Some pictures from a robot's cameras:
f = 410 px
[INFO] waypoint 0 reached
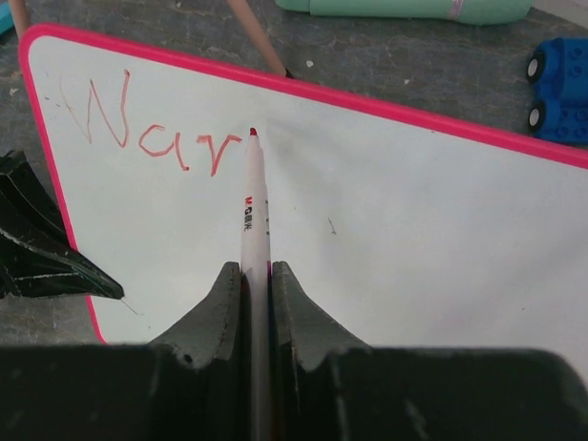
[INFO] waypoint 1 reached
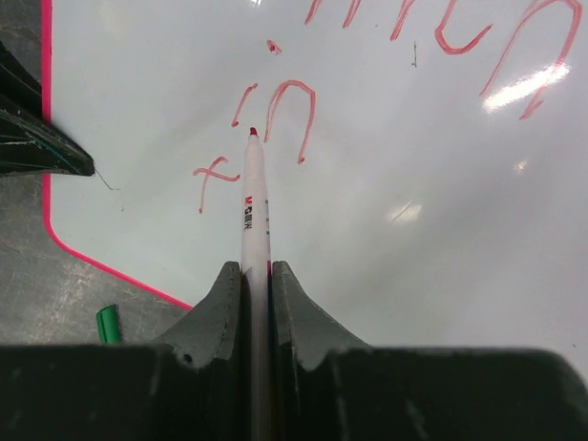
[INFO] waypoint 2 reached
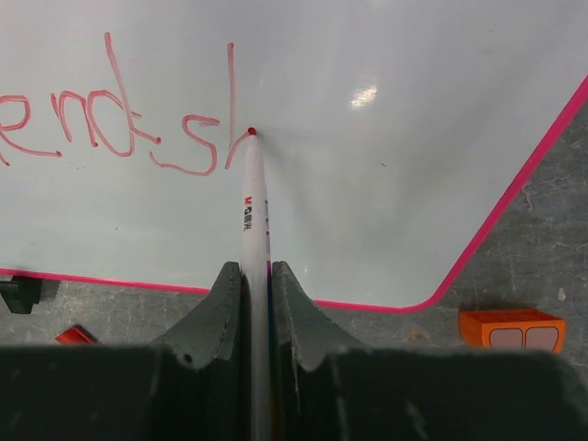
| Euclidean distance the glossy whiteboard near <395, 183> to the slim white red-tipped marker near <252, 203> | 0.074 m |
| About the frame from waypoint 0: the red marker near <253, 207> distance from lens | 0.148 m |
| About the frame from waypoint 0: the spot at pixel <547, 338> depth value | 0.228 m |
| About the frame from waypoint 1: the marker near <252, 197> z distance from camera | 0.153 m |
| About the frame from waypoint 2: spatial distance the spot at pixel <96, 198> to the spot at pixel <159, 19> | 0.101 m |
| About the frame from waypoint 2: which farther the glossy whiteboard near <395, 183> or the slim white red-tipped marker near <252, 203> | the glossy whiteboard |
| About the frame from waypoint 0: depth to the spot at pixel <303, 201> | 0.219 m |
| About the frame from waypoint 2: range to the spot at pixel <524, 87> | 0.159 m |
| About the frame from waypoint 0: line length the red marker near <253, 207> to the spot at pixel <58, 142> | 0.165 m |
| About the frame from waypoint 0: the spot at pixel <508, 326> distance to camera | 0.231 m |
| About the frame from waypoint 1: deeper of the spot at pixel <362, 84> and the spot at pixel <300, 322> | the spot at pixel <362, 84> |
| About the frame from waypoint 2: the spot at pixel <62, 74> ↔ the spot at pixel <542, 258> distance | 0.354 m |
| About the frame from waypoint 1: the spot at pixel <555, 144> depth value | 0.195 m |
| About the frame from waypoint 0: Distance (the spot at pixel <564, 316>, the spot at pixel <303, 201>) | 0.145 m |
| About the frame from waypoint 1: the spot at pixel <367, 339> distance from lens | 0.291 m |
